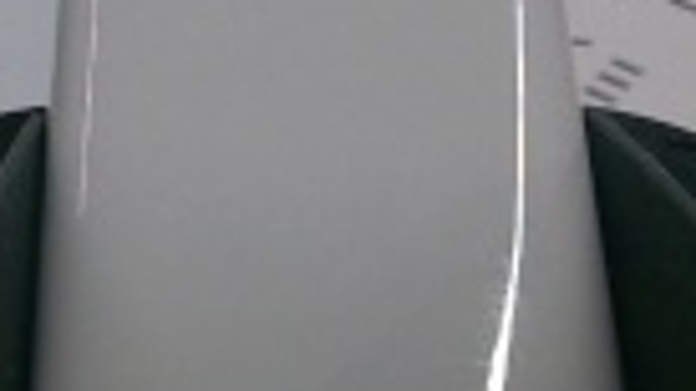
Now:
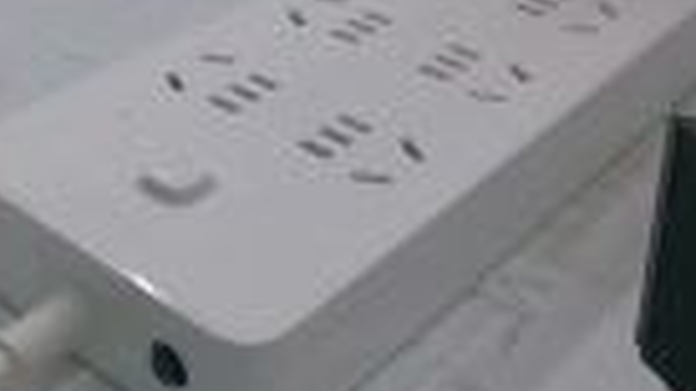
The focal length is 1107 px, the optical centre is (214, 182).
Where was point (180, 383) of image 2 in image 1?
out of view
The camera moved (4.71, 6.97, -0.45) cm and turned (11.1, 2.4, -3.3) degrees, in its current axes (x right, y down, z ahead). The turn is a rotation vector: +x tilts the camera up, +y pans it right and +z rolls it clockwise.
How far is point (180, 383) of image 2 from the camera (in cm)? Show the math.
Same point in image 1: out of view, so can't triangulate
Depth by eye ≈ 19.3 cm
